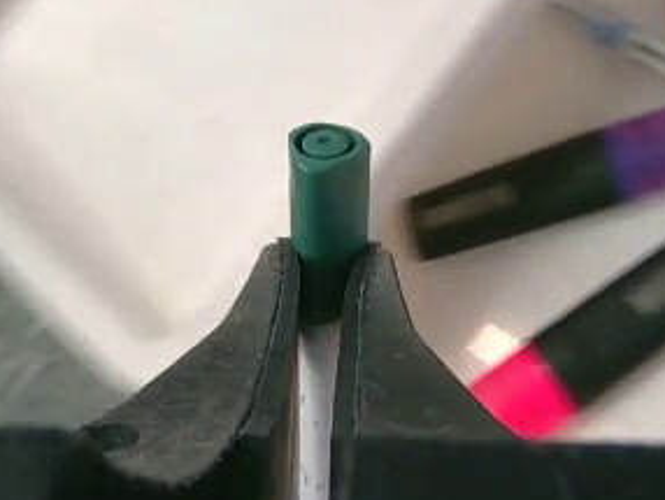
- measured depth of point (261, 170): 27.5 cm.
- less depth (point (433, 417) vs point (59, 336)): Point (433, 417).
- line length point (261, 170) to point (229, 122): 2.2 cm.
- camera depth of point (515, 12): 25.0 cm.
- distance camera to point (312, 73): 27.6 cm.
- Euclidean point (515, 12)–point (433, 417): 19.2 cm.
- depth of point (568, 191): 30.2 cm.
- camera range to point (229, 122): 28.5 cm.
